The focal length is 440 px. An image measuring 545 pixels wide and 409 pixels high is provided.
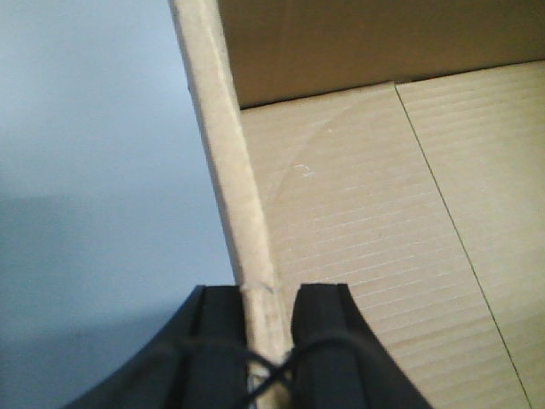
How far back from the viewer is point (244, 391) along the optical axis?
0.255 ft

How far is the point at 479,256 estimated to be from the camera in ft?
1.047

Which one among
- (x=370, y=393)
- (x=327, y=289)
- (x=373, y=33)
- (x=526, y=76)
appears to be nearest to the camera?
(x=370, y=393)

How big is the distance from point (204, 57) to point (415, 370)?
0.253 m

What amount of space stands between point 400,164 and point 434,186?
0.097 ft

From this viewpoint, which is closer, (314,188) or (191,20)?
(191,20)

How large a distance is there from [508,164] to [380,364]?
0.317 meters

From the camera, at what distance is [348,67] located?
313mm

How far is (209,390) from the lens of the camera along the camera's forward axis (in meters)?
0.077

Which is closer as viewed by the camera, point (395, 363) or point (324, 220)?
point (395, 363)

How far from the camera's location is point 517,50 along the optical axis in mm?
347

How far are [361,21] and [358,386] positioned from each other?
0.795ft

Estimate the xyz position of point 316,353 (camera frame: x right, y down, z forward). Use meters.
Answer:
(0.008, 0.028, 0.083)

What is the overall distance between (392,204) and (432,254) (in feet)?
0.145

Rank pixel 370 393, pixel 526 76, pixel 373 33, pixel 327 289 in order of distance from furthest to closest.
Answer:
pixel 526 76 > pixel 373 33 > pixel 327 289 > pixel 370 393

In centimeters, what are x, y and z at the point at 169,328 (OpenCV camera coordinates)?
(-2.2, 2.6, 9.4)

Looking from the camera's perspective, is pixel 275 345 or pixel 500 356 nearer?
pixel 275 345

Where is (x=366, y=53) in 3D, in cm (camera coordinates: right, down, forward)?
(6.5, -10.5, 30.4)

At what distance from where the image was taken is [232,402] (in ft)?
0.247

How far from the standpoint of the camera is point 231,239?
4.18 inches

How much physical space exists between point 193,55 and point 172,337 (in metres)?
0.069

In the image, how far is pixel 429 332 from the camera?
0.298 meters

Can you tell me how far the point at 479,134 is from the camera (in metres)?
0.351
